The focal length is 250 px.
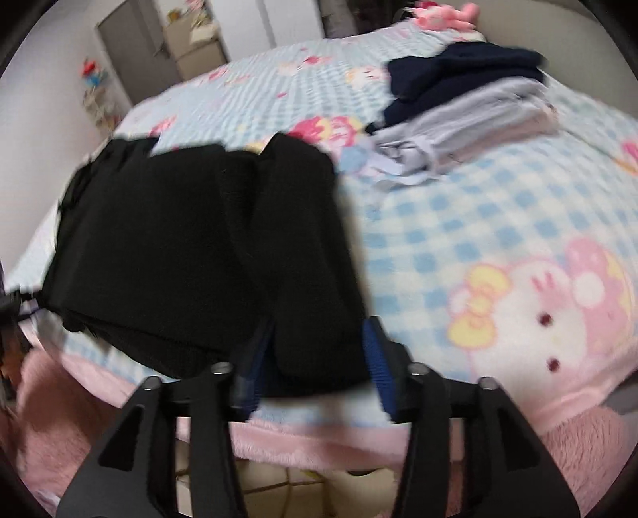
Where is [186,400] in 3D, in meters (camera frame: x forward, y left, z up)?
(0.065, 0.044, -0.047)

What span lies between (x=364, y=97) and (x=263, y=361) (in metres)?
0.377

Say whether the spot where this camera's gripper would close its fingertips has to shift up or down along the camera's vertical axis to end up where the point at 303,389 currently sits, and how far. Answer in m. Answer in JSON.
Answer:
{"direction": "down", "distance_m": 0.036}

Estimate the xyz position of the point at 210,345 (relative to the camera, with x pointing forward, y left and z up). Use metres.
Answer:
(0.134, 0.065, -0.051)

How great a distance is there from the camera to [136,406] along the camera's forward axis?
5.4cm

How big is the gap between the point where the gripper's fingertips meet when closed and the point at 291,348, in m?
0.020

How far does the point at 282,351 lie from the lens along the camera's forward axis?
114 mm

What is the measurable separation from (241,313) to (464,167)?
22.9 centimetres

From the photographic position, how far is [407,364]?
0.081 m

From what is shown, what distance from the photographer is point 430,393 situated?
0.208ft

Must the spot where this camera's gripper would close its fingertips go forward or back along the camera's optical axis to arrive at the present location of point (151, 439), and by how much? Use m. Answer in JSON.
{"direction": "back", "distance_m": 0.086}

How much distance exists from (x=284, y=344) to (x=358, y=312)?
0.049 m

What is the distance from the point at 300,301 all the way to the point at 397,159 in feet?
0.553

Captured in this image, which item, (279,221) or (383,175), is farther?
(383,175)

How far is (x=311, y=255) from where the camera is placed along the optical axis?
13.7cm

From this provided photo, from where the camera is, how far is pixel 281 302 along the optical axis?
0.127m

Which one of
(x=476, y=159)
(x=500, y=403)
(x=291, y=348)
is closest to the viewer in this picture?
(x=500, y=403)

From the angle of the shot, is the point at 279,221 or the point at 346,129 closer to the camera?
the point at 279,221

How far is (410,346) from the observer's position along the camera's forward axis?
0.136 m

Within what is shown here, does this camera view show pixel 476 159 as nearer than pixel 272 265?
No

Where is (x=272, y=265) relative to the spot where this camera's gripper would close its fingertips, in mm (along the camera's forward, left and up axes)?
(6, 25, 35)

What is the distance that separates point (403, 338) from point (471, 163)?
182 millimetres

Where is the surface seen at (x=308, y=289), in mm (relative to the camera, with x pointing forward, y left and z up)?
(128, 4, -14)

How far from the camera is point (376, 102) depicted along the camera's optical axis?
29.3cm

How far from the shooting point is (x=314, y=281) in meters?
0.130

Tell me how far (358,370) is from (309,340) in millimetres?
33

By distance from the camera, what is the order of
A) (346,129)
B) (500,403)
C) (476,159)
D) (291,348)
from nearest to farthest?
1. (500,403)
2. (291,348)
3. (476,159)
4. (346,129)
